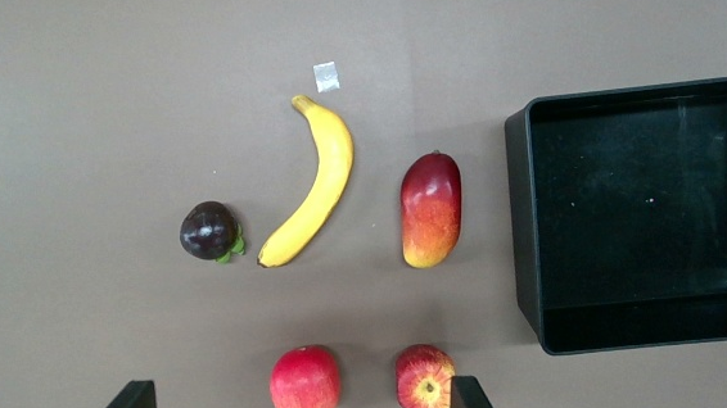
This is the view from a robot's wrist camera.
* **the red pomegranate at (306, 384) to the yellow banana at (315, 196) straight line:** 19.4 cm
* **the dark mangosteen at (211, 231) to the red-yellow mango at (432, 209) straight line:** 22.6 cm
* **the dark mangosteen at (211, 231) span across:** 6.4 cm
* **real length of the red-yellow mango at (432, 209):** 11.5 cm
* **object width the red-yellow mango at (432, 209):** 6.1 cm
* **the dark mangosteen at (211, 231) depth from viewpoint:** 51.2 cm
